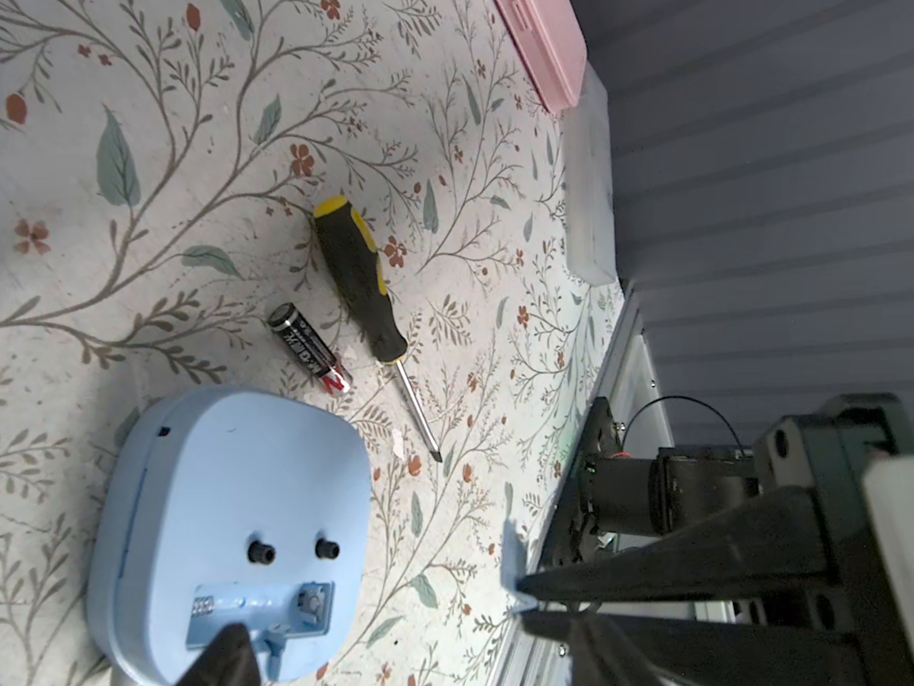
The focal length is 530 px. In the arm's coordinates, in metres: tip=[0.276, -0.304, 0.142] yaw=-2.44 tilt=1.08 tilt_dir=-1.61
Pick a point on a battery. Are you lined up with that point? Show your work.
Battery: at (286, 320)
Spot straight below the gripper: (166, 589)
Error right in the picture ≈ 0.054 m
Error up in the picture ≈ 0.090 m
Picture right, in the arm's axes = (cos(yaw), sin(yaw)) = (cos(-2.44), sin(-2.44)) = (-0.764, -0.645)
Picture up, in the arm's axes = (-sin(yaw), cos(yaw)) = (0.645, -0.764)
Move = error right · picture right + error up · picture up = 0.054 · (-0.764, -0.645) + 0.090 · (0.645, -0.764) = (0.017, -0.104) m
Goal = tip + move = (0.276, -0.304) + (0.017, -0.104) = (0.293, -0.408) m
Distance to move = √(0.017² + (-0.104)²) = 0.105 m
Lined up (within 0.02 m)? 0.105 ≥ 0.02, so no
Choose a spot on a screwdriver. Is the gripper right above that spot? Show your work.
Screwdriver: at (349, 248)
Spot straight below the gripper: (166, 589)
Error right in the picture ≈ 0.078 m
Error up in the picture ≈ 0.125 m
Picture right, in the arm's axes = (cos(yaw), sin(yaw)) = (cos(-2.44), sin(-2.44)) = (-0.764, -0.645)
Picture up, in the arm's axes = (-sin(yaw), cos(yaw)) = (0.645, -0.764)
Move = error right · picture right + error up · picture up = 0.078 · (-0.764, -0.645) + 0.125 · (0.645, -0.764) = (0.021, -0.146) m
Goal = tip + move = (0.276, -0.304) + (0.021, -0.146) = (0.297, -0.450) m
Distance to move = √(0.021² + (-0.146)²) = 0.148 m
Lined up (within 0.02 m)? 0.148 ≥ 0.02, so no
